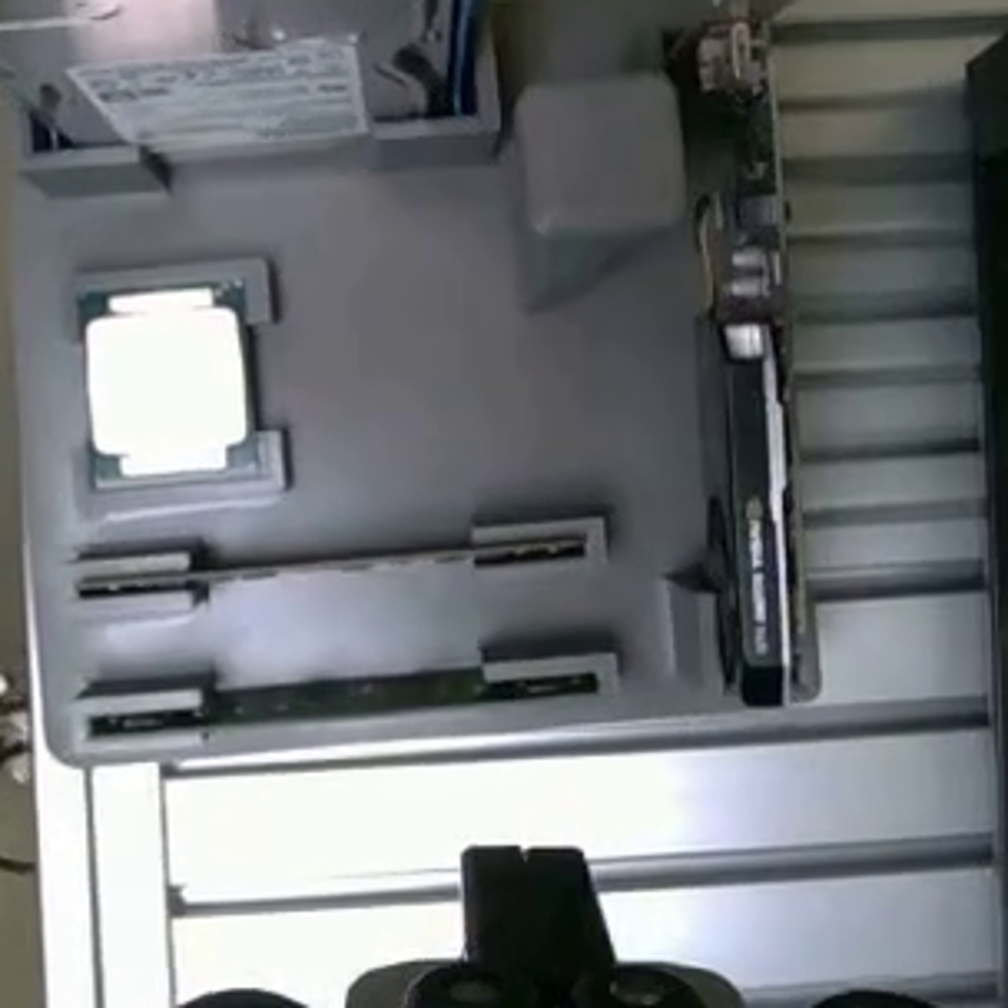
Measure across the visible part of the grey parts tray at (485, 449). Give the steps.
Real size ~ 15.9 cm
Edge pixels: (344, 167), (387, 735)
Size in the image = sqrt((387 - 344)**2 + (735 - 167)**2) = 570 px
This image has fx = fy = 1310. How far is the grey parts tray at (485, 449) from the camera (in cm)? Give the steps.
Distance from the camera = focal length * real size / size in the image = 1310 * 15.9 / 570 = 36.5 cm
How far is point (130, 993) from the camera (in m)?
0.371
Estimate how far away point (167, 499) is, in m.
0.361
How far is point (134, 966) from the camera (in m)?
0.371
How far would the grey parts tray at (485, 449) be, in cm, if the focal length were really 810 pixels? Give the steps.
Distance from the camera = focal length * real size / size in the image = 810 * 15.9 / 570 = 22.6 cm
